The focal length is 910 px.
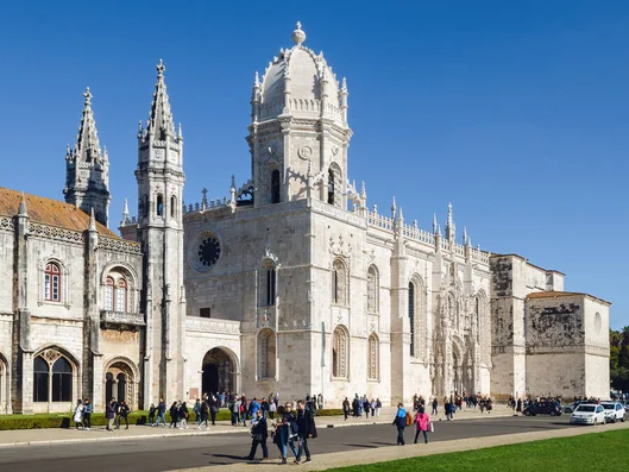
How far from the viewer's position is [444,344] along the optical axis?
70.8 metres

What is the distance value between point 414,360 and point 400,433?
1493 inches

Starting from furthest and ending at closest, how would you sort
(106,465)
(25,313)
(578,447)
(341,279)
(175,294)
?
(341,279) > (175,294) > (25,313) > (578,447) > (106,465)

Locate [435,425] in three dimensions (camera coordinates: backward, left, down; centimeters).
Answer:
(-4743, -632, 985)

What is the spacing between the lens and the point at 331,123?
2394 inches

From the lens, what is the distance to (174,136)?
2078 inches

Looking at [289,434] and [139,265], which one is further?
[139,265]

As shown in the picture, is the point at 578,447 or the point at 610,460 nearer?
the point at 610,460

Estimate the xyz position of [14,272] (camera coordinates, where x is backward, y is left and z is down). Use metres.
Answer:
(-43.47, 14.23, 1.75)

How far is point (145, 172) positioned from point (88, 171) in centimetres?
609

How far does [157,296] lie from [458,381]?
33.6 metres

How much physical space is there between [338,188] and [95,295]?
20.8 metres

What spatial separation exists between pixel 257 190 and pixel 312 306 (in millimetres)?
9700

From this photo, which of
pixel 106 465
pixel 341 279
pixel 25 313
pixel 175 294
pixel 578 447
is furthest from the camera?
pixel 341 279

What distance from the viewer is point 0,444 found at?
100 feet

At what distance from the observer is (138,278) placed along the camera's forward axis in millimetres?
49828

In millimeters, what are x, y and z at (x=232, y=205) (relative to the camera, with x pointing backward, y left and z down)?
(-60502, 5437, -2050)

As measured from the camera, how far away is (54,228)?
150ft

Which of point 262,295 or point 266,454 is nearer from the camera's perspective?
point 266,454

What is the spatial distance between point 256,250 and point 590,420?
2316 centimetres

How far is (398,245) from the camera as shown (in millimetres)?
67123

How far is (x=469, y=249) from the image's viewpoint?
78295mm

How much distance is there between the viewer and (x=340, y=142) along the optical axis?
206 ft
